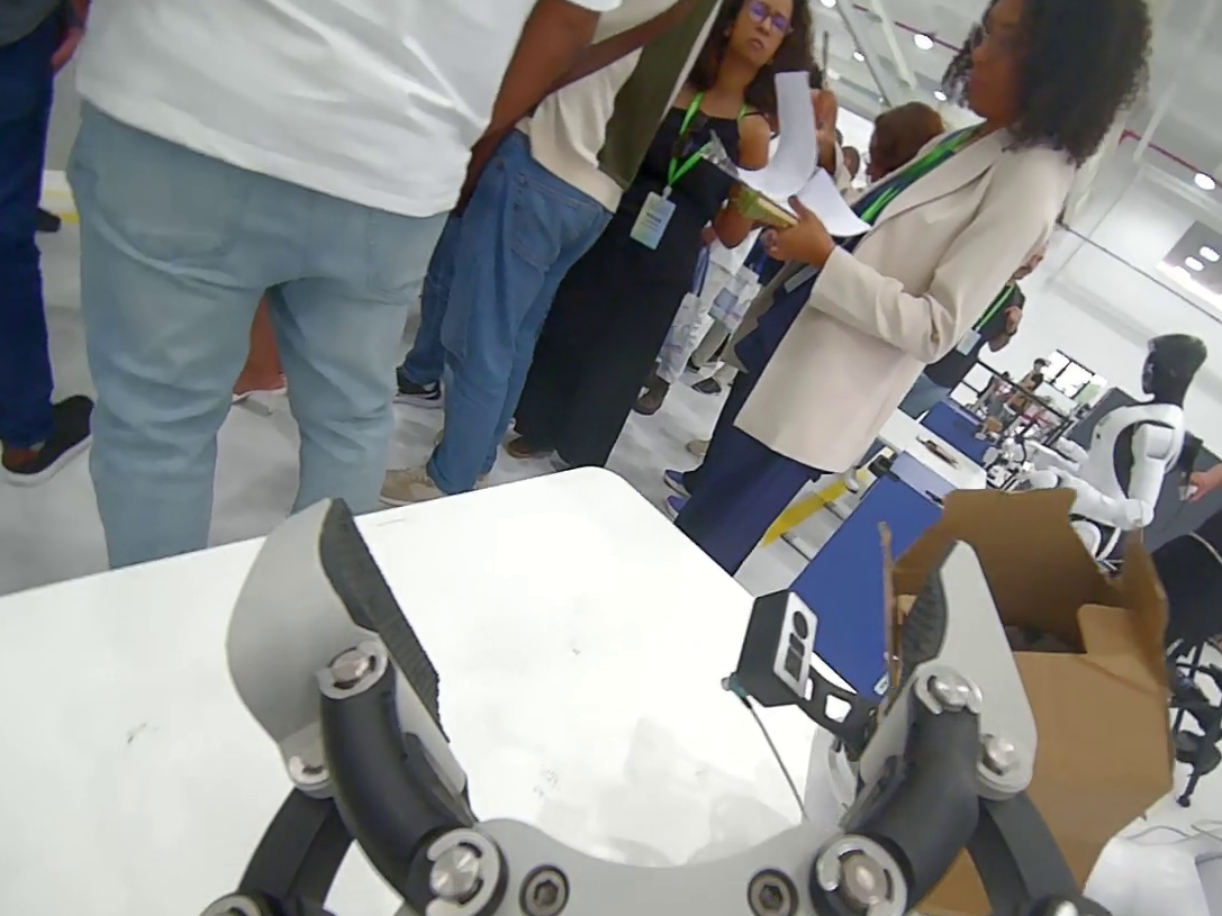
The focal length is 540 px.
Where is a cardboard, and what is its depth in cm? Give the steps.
Position in the image: (1100, 694)
Endpoints: (955, 492), (1165, 793)
Size in the image = √((1165 - 955)² + (793 - 492)²) = 367 px
Actual size ≈ 11.1 cm
Distance = focal length × actual size / size in the image = 540 × 11.1 / 367 = 16.3 cm
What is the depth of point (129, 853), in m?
0.267
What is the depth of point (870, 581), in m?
1.181
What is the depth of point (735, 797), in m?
0.484
